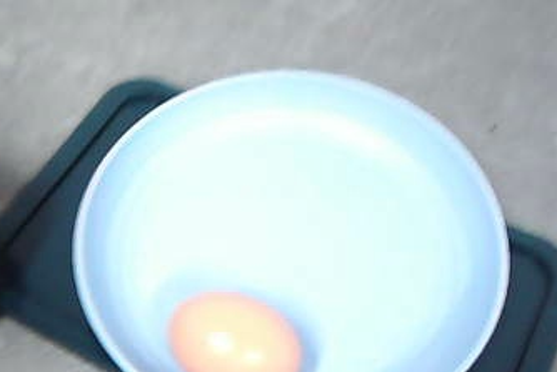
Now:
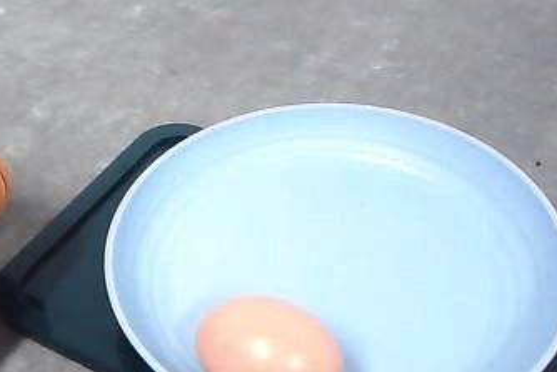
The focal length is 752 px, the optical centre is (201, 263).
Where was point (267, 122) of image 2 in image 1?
[232, 91]
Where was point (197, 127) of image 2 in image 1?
[165, 88]
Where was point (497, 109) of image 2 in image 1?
[462, 63]
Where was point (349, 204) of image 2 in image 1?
[308, 178]
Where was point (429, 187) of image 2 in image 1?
[385, 164]
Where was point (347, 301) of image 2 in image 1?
[301, 282]
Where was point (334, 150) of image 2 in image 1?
[297, 120]
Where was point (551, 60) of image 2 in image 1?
[521, 4]
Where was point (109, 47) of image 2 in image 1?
out of view
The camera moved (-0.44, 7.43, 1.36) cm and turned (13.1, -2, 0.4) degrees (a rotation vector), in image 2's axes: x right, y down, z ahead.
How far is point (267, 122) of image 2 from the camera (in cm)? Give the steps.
Match in image 1: (232, 91)
Lens distortion: small
With the camera's turn undone = (232, 91) rotated by (-13.1, 2, -0.4) degrees = (257, 265)
Parallax in y = 265 - 122 = 143 px
Pixels from centre = 265 - 263 = 2 px
Depth = (focal length × move down - pixels from centre × move ahead) / parallax = (752 × 7.43 - 2 × 1.36) / 143 = (5587.36 - 2.72) / 143 = 5584.64 / 143 = 39.1 cm
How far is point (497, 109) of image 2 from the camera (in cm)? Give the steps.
Match in image 1: (462, 63)
Lens distortion: small
With the camera's turn undone = (462, 63) rotated by (-13.1, 2, -0.4) degrees = (482, 236)
Parallax in y = 236 - 109 = 127 px
Pixels from centre = 236 - 263 = -27 px
Depth = (focal length × move down - pixels from centre × move ahead) / parallax = (752 × 7.43 - (-27) × 1.36) / 127 = (5587.36 - (-36.72)) / 127 = 5624.08 / 127 = 44.3 cm
